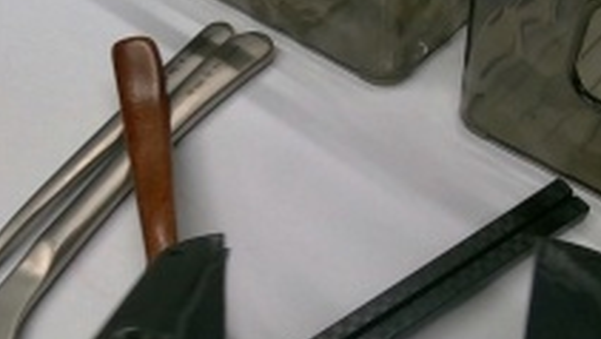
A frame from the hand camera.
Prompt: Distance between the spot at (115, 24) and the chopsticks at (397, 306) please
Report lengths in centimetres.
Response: 17.0

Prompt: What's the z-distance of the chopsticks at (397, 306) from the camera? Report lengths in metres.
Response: 0.150

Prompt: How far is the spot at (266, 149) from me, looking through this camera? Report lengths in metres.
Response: 0.200

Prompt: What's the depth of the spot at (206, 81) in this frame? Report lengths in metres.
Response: 0.218

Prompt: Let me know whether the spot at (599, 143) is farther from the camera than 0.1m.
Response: yep

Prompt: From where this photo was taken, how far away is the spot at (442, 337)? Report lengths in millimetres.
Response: 150

